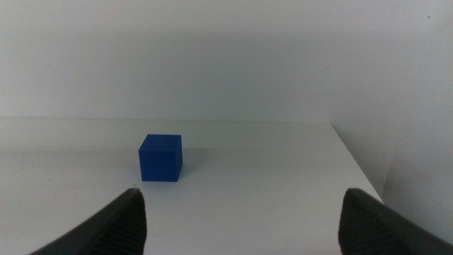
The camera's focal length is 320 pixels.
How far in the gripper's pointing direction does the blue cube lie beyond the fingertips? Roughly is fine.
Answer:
303 millimetres
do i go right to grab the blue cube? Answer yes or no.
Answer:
no
